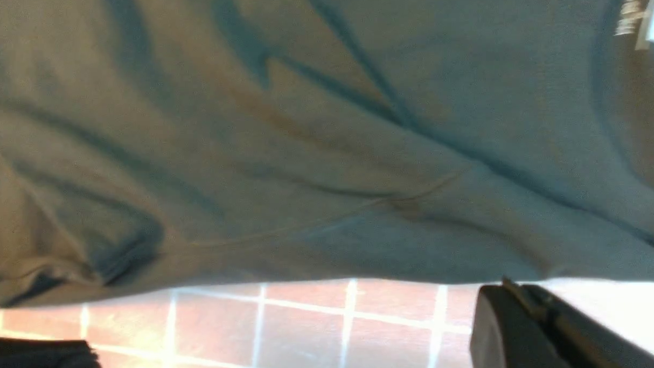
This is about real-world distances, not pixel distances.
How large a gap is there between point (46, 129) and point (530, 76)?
25.6 centimetres

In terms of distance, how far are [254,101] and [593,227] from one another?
18.9 cm

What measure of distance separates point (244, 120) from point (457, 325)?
0.16m

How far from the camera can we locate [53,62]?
0.26m

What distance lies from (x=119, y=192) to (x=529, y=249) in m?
0.22

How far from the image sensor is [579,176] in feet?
0.83

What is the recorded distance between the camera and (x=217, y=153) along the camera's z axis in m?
0.26

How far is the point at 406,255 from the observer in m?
0.26

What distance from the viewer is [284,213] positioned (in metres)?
0.26

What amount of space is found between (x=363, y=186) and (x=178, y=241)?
0.10 metres

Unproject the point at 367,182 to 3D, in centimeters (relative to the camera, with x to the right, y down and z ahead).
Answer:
(2.1, -0.1, 25.9)

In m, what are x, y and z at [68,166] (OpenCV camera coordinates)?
(-0.139, -0.009, 0.266)

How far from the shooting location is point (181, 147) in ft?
0.86

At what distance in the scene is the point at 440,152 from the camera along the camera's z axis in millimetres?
256

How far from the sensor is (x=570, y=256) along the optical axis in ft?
0.84

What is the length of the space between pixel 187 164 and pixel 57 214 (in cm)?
7.6

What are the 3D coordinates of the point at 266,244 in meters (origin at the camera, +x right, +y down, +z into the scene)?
(-0.032, 0.033, 0.263)

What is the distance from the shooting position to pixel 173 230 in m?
0.27
